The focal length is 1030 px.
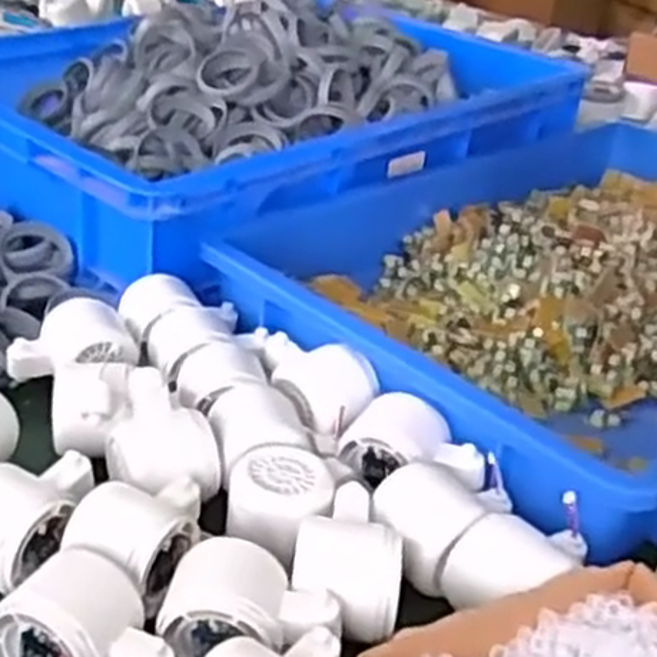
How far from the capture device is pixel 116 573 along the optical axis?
490 mm

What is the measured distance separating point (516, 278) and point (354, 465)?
27.7cm

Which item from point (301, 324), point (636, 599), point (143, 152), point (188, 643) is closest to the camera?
point (188, 643)

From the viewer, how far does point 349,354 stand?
67.4 cm

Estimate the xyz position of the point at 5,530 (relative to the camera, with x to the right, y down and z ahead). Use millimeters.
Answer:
(-162, 101, 508)

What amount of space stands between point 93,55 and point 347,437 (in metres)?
0.62

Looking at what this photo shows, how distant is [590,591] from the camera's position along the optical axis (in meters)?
0.52

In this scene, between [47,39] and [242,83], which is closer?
[242,83]

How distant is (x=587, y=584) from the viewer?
51.9 cm

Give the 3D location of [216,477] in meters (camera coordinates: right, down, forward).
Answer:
(-0.064, 0.085, 0.587)

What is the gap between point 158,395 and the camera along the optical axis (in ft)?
1.97

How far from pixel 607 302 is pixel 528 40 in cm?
80.1

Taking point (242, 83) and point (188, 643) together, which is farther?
point (242, 83)

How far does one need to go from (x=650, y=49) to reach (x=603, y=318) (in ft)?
2.22

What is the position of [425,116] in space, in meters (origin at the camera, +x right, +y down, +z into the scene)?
(0.089, -0.194, 0.957)

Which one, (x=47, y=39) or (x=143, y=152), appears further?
(x=47, y=39)

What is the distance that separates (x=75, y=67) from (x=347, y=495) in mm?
664

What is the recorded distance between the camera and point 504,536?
0.54 m

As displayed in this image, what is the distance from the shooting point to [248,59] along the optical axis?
944 mm

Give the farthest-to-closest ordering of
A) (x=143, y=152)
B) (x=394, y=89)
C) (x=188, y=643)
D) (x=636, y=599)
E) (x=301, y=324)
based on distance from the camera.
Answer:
1. (x=394, y=89)
2. (x=143, y=152)
3. (x=301, y=324)
4. (x=636, y=599)
5. (x=188, y=643)

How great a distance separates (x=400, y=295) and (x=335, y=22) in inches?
14.97

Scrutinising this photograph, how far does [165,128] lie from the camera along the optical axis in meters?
0.89

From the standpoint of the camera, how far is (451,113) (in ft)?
3.23
